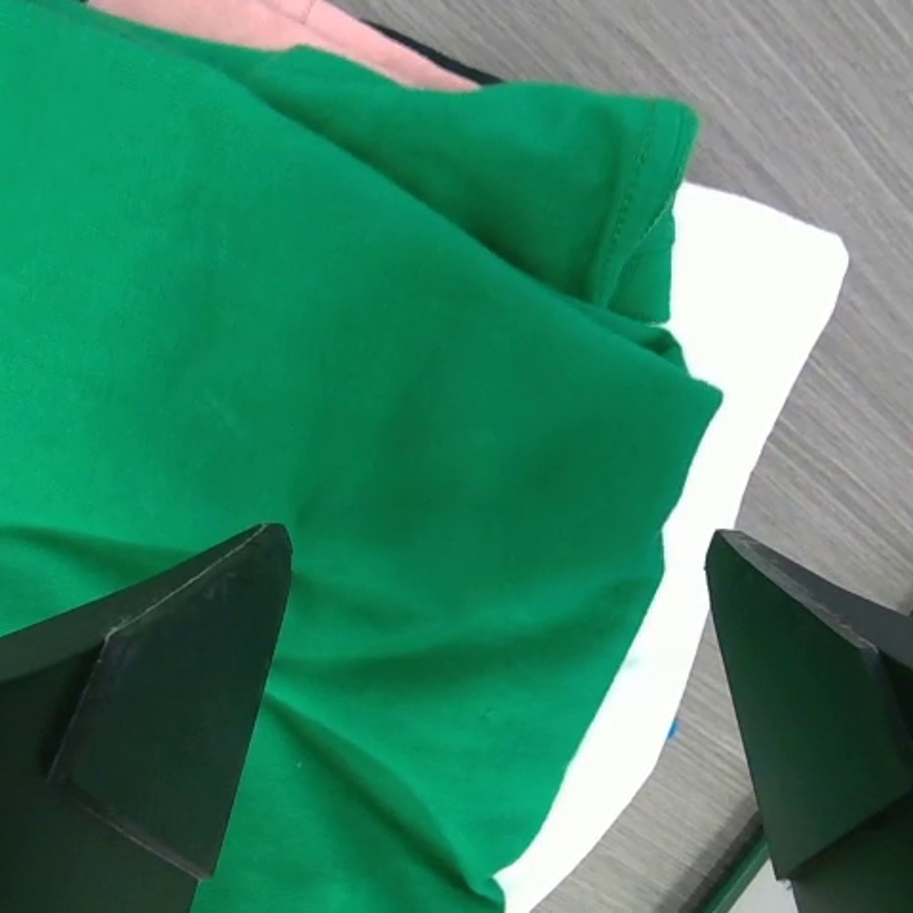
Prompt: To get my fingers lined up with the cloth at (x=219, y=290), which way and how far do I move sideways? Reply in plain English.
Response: About 5.7 centimeters left.

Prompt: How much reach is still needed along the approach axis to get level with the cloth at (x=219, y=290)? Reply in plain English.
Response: 4.2 centimeters from the fingertips.

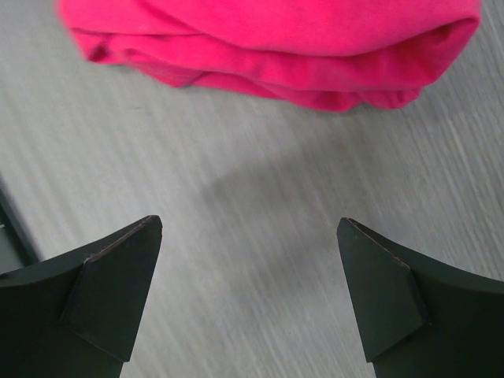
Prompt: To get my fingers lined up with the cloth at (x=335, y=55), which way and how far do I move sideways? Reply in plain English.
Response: About 3.6 centimeters right.

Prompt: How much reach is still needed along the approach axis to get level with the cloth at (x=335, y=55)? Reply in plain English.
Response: 4.0 centimeters from the fingertips.

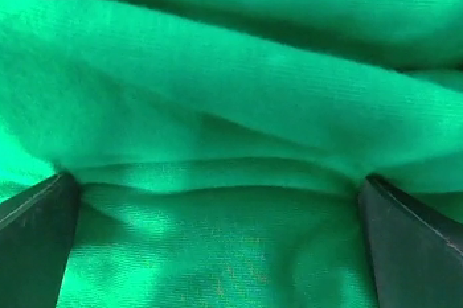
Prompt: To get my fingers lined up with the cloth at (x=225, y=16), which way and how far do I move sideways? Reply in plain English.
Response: About 0.3 centimeters right.

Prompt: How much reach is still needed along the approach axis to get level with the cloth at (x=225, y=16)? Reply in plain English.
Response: 1.9 centimeters from the fingertips.

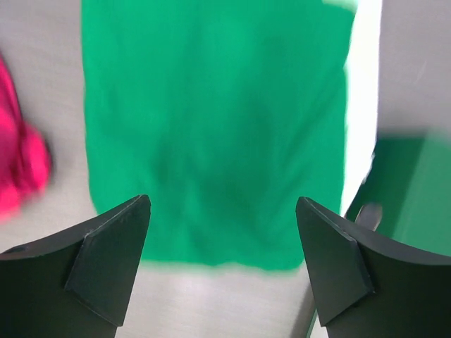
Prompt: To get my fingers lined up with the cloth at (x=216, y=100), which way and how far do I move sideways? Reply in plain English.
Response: About 0.5 centimeters left.

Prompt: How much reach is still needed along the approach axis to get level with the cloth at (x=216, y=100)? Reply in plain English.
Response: 8.8 centimeters from the fingertips.

